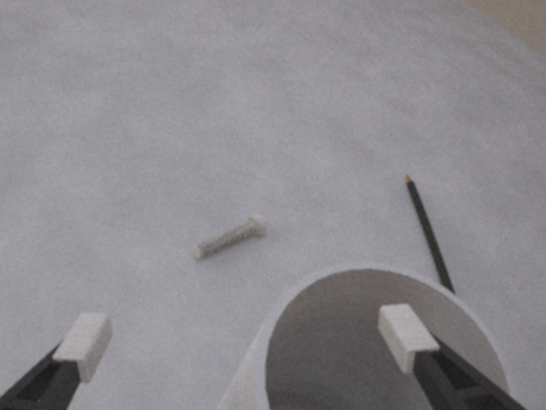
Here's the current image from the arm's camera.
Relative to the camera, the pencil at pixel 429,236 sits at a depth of 33.6 cm.
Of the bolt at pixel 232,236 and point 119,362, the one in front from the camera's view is point 119,362.
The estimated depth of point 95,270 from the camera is 24.8 cm.
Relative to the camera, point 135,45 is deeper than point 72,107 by 8.7 cm.
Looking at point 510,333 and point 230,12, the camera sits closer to point 510,333.
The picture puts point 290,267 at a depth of 28.9 cm.
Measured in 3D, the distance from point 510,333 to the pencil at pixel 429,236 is 9.4 cm.
